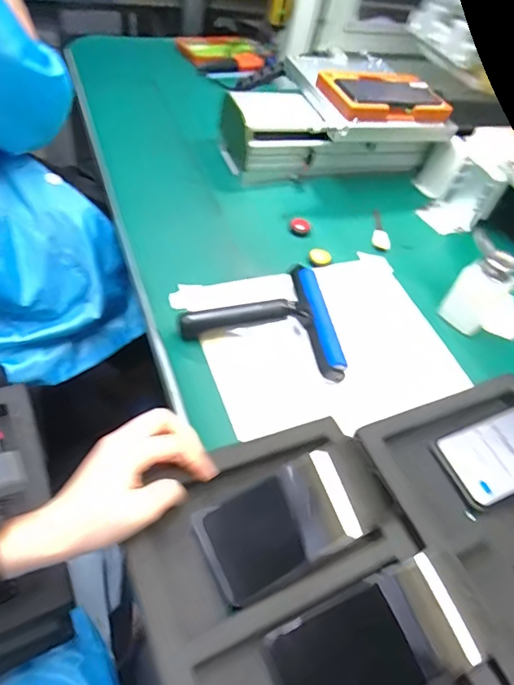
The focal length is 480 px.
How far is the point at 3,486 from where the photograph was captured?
12.16 inches

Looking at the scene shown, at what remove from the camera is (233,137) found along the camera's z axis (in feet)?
2.621

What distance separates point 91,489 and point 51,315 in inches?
18.05

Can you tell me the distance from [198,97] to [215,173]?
22.2cm

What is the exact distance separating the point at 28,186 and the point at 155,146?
9.04 inches

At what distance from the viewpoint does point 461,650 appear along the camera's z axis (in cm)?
34.9

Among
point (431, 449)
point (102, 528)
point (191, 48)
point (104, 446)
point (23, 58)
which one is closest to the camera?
point (102, 528)

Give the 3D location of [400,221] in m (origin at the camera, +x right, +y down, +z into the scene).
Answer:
(0.227, -0.191, 0.752)

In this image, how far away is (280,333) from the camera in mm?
572

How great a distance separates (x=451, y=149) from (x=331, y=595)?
0.702 m

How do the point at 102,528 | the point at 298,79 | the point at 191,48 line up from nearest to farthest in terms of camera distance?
the point at 102,528 < the point at 298,79 < the point at 191,48

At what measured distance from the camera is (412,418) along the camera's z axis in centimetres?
48.1

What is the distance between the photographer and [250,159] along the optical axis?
718mm

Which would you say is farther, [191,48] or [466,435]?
[191,48]

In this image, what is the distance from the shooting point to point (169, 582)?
1.132ft

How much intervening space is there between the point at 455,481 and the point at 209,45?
105.2cm

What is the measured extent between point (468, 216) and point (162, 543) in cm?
65.7

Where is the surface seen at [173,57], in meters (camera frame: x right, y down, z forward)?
(-0.177, -0.604, 1.009)

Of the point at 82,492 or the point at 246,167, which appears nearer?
the point at 82,492

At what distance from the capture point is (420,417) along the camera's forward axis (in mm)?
483

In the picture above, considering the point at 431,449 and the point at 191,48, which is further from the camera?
the point at 191,48

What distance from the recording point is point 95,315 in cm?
75.9

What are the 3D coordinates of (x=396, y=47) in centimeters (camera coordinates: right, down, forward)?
(29.9, -63.2, 102.1)
